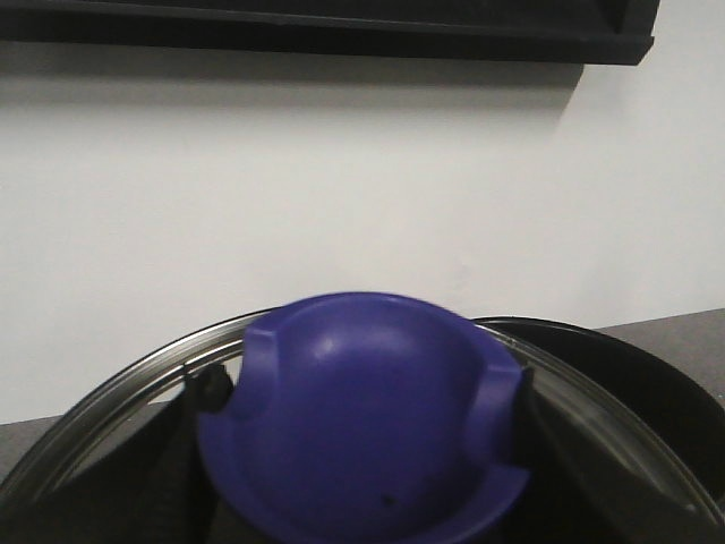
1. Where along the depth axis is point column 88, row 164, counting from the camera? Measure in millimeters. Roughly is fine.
About 411 mm.
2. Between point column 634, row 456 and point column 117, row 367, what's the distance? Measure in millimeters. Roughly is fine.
About 428 mm.
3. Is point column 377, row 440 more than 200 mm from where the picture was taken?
No.
